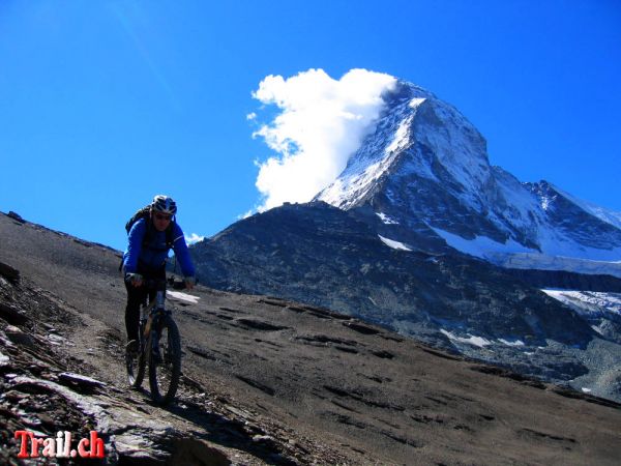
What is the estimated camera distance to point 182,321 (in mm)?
35156

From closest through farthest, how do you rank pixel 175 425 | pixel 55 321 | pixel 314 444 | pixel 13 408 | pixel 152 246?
pixel 13 408 → pixel 175 425 → pixel 152 246 → pixel 314 444 → pixel 55 321

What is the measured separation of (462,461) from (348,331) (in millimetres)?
24643

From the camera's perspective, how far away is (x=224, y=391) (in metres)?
12.5

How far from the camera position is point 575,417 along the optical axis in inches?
1529

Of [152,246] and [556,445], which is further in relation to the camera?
[556,445]

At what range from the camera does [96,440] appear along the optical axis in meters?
4.64

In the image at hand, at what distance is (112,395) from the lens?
6.46 metres

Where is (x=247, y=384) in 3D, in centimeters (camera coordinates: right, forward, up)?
(-230, 2253, -558)

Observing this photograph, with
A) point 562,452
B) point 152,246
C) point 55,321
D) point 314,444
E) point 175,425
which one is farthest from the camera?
point 562,452

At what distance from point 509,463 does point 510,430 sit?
7931 millimetres

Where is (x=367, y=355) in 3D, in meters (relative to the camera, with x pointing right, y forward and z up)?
(3.67, 39.16, -7.84)

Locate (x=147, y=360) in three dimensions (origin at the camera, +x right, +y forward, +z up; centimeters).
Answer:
(-200, 752, -157)

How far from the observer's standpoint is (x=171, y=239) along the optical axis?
7746 mm

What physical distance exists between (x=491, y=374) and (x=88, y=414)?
43.6 meters

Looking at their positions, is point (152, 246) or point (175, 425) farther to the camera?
point (152, 246)

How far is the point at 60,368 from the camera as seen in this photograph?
22.9ft

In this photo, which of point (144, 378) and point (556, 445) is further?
point (556, 445)

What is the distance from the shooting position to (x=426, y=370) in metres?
40.2

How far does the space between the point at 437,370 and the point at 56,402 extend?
38167 mm

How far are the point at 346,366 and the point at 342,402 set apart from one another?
7.95m

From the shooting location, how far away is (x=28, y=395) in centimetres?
499

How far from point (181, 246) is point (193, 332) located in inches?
986
